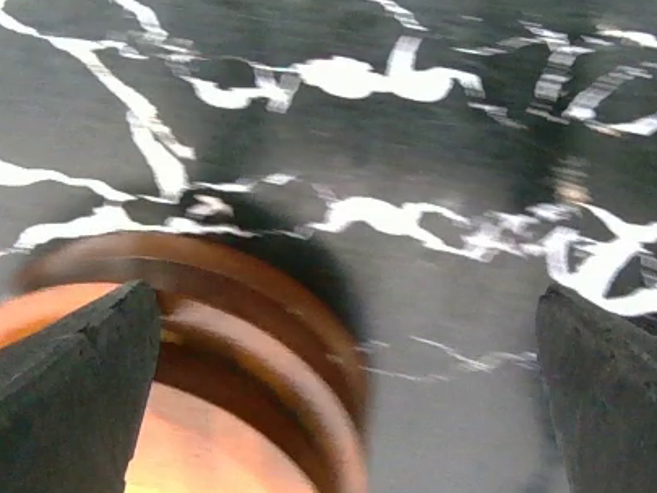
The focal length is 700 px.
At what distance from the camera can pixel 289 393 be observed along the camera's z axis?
0.167 meters

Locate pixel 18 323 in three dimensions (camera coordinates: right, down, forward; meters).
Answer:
(-0.074, 0.018, 0.171)

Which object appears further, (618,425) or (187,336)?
(187,336)

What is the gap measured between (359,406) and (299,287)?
0.038m

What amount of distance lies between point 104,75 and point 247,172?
0.037 m

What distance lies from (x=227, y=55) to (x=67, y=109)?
0.039 metres

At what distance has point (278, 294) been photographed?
0.173 m

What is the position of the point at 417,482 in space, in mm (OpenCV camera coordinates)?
(27, 70, 213)

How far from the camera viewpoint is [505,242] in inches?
6.46

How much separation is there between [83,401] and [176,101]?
0.070 metres

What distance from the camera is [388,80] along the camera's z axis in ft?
0.476

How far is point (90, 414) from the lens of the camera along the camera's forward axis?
11.2 cm

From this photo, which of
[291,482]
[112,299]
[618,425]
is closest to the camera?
[618,425]

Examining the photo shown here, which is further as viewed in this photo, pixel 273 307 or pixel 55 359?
pixel 273 307

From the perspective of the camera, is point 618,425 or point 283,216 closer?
point 618,425

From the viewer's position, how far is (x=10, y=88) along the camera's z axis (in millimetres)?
154

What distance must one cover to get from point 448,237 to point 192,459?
3.04 inches

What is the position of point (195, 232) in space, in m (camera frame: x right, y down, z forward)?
(-0.032, -0.003, 0.171)

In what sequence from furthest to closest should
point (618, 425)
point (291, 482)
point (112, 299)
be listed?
point (291, 482)
point (112, 299)
point (618, 425)

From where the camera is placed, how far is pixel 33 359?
100mm

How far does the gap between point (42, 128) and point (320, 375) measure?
0.085m

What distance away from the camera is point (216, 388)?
15.9cm

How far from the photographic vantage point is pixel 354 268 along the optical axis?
0.172m
